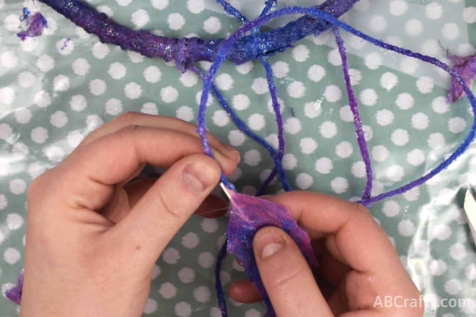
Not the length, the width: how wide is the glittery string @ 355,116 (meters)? 0.004 m
